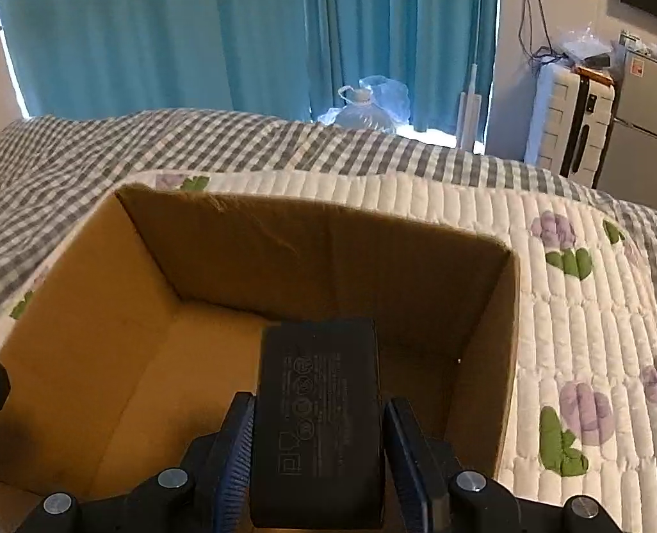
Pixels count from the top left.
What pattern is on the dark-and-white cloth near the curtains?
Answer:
It has a checked gingham pattern.
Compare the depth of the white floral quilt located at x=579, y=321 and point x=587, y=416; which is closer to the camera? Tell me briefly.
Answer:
Point x=587, y=416, it seems.
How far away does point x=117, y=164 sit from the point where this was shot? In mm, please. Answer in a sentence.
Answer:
It's 415 millimetres away.
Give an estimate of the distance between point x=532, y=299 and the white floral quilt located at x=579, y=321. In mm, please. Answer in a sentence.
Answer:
That's roughly 40 millimetres.
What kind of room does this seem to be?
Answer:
It looks like a bedroom, with a quilted bed in front of curtains.
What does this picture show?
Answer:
A gripper holds a black power adapter over an open cardboard box, with a bed covering, blue curtains, a suitcase and a small fridge in view.
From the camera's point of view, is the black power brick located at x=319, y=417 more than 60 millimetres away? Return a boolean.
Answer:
true
